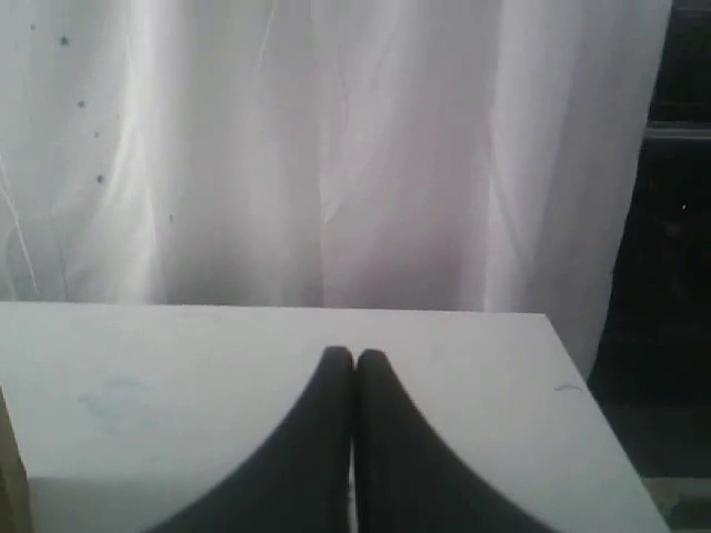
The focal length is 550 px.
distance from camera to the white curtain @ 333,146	712 millimetres
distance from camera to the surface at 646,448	1553 millimetres
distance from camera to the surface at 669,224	1676 millimetres
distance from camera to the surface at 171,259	795 millimetres
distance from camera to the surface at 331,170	725 millimetres
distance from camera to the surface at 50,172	761 millimetres
